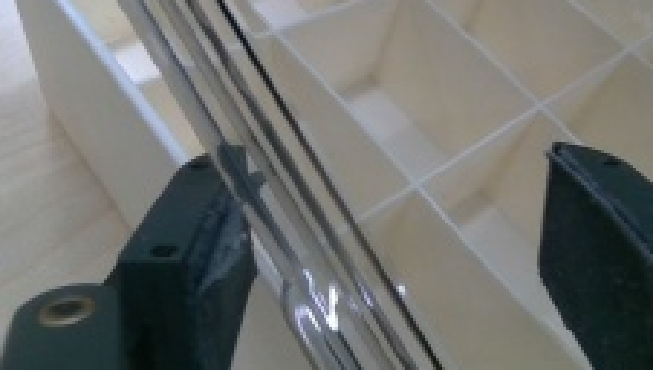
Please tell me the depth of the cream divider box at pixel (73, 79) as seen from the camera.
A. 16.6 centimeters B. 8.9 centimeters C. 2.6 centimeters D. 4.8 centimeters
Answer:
A
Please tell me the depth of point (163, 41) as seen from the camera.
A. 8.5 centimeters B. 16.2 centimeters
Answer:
A
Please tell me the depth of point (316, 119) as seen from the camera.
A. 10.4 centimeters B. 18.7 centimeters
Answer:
B
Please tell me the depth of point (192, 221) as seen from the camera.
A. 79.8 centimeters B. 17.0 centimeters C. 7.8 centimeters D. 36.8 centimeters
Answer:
C
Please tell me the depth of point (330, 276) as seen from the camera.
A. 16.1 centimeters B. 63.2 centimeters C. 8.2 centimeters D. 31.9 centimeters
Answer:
C
